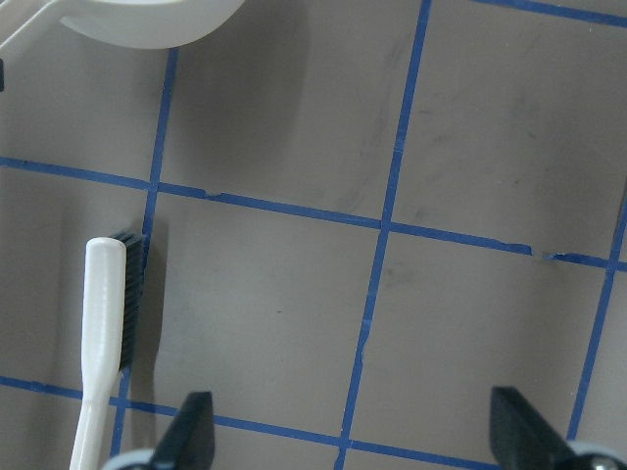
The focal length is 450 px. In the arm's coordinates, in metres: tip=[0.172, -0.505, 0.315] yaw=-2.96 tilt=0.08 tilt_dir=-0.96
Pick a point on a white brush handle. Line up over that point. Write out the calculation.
White brush handle: pixel (105, 257)
Where the gripper would land: (338, 283)
Gap right in the picture ≈ -0.216 m
Gap up in the picture ≈ 0.035 m
Picture right, in the arm's axes = (cos(yaw), sin(yaw)) = (cos(-2.96), sin(-2.96)) = (-0.984, -0.181)
Picture up, in the arm's axes = (-sin(yaw), cos(yaw)) = (0.181, -0.984)
Move = gap right × picture right + gap up × picture up = -0.216 × (-0.984, -0.181) + 0.035 × (0.181, -0.984) = (0.219, 0.005) m
New position = tip + move = (0.172, -0.505) + (0.219, 0.005) = (0.391, -0.500) m
Length of the move = √(0.219² + 0.005²) = 0.219 m
Lined up before moving (within 0.02 m)? 0.219 ≥ 0.02, so no
